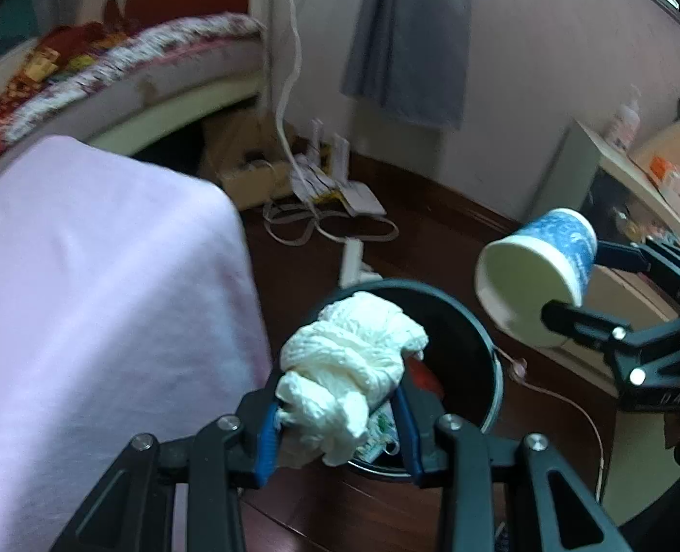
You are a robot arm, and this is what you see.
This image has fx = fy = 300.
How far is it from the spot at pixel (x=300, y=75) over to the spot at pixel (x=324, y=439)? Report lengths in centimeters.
102.1 cm.
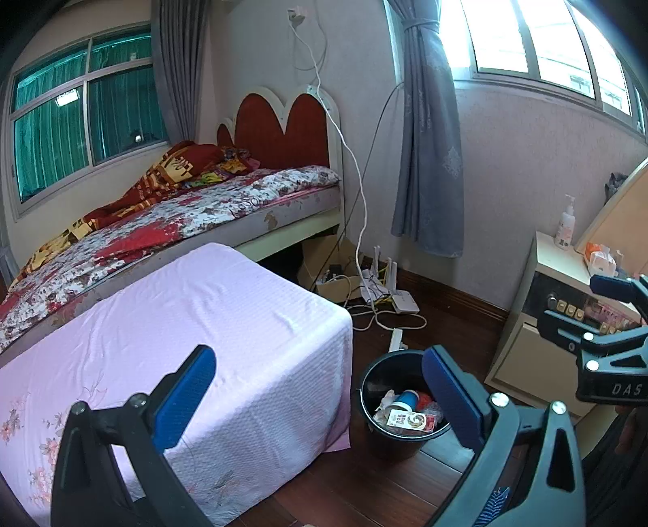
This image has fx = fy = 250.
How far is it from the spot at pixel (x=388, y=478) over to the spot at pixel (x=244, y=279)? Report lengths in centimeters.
62.4 cm.
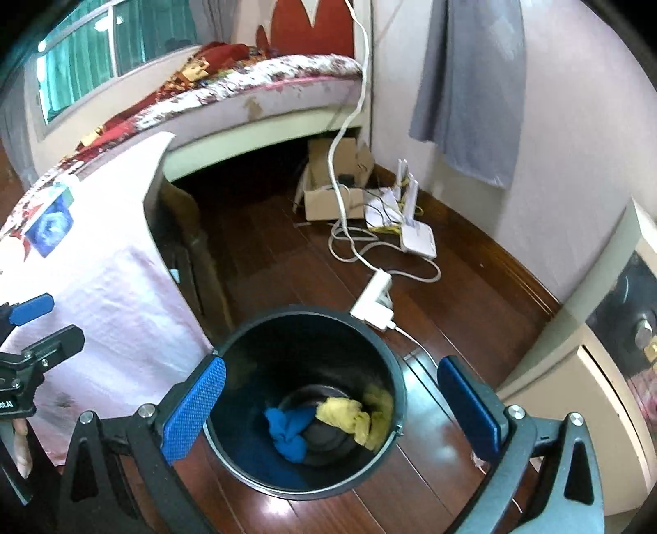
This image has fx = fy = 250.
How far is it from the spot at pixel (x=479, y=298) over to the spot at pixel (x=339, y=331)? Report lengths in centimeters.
49.4 cm.
